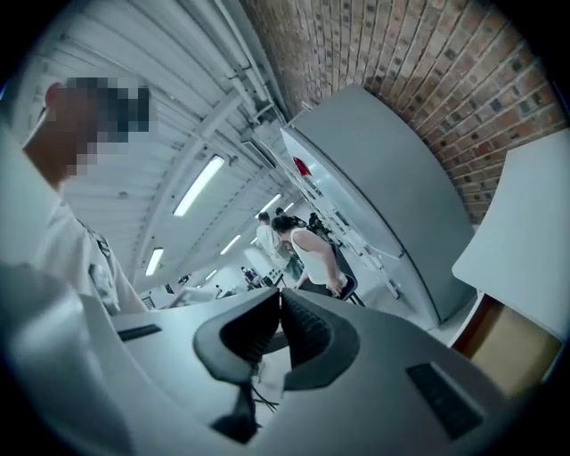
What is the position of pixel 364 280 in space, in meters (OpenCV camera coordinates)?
(1.120, 0.801, 1.639)

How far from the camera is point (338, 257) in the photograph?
3.487ft

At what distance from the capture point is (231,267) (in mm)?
3838

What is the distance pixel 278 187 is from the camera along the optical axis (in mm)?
4145

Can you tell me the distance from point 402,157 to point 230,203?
140.50 inches

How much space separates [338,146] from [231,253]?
4.021 meters

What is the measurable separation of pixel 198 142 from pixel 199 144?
0.051 metres

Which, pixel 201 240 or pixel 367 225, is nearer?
pixel 367 225

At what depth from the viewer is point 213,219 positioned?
3506 millimetres

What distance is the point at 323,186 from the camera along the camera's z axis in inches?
32.84

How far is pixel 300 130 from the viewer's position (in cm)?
60.1

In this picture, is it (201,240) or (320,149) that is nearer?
(320,149)

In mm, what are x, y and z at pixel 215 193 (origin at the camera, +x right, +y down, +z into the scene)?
(-1532, -663, 2756)

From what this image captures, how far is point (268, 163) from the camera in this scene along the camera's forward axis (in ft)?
8.877

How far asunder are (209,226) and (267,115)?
3.238 m

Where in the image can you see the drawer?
[517, 344]

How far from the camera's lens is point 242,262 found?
12.486 ft
